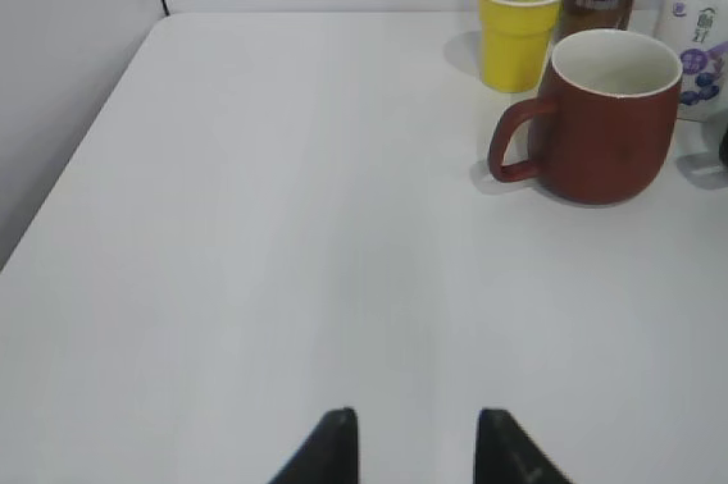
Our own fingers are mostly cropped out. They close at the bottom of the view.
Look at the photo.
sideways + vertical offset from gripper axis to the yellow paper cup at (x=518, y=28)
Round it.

Aligning the claw with the yellow paper cup at (x=518, y=28) in gripper coordinates takes 8 centimetres to the right and 9 centimetres up.

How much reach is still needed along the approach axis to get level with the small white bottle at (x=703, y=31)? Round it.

36 centimetres.

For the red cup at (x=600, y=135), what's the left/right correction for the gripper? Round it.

It comes to 11 centimetres to the right.

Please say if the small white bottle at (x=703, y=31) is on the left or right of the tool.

Hmm, right.

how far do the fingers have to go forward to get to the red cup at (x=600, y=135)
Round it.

Around 28 centimetres to go.

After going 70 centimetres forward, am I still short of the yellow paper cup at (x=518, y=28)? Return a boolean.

False

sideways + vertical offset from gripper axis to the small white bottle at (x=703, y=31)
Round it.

It's 20 centimetres to the right and 8 centimetres up.

